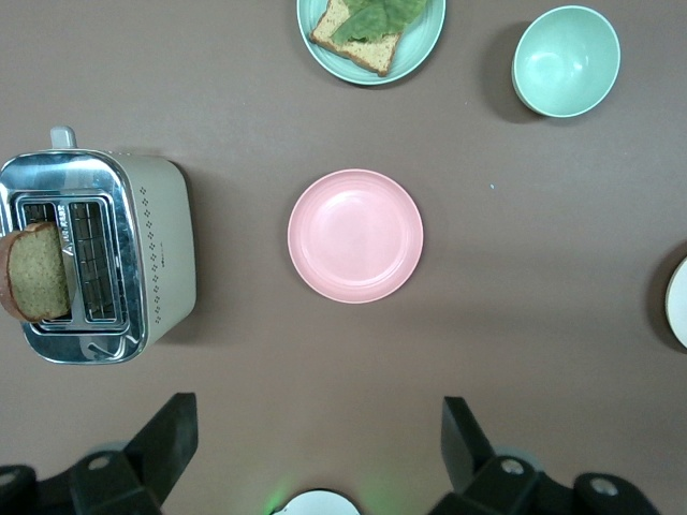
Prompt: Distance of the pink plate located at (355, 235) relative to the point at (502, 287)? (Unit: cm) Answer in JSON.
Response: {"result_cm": 24.0}

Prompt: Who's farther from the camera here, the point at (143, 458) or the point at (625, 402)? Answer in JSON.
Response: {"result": "point at (625, 402)"}

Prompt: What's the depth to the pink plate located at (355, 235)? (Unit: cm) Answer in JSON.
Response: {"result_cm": 62.8}

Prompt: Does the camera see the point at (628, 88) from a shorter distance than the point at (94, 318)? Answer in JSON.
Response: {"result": false}

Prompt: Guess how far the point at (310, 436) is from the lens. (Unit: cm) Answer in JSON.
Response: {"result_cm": 69.4}

